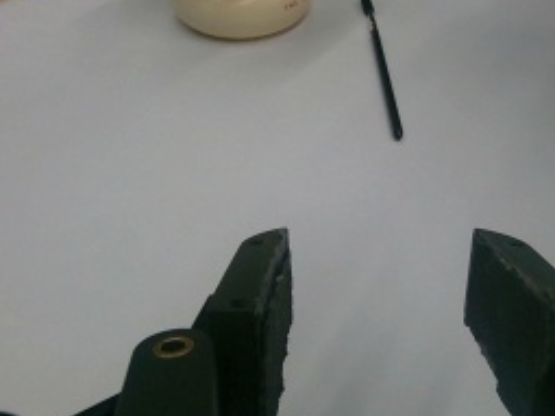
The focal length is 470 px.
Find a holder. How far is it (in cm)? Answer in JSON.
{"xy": [240, 1], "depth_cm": 30.7}
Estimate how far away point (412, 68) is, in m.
0.315
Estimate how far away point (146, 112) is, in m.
0.282
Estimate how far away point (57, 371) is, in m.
0.184
